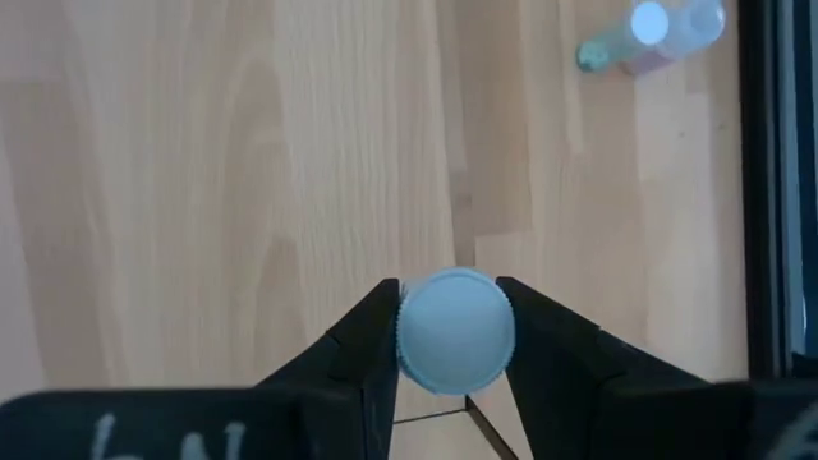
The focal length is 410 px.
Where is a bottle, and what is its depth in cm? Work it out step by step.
Location: (455, 329)
Edge pixels: (455, 267), (455, 395)
Apparent span = 395 - 267 = 128 px
Physical span ~ 2.6 cm
Depth = focal length * physical span / apparent span = 410 * 2.6 / 128 = 8.3 cm
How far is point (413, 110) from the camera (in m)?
0.24
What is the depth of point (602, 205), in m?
0.32
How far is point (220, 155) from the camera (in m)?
0.22
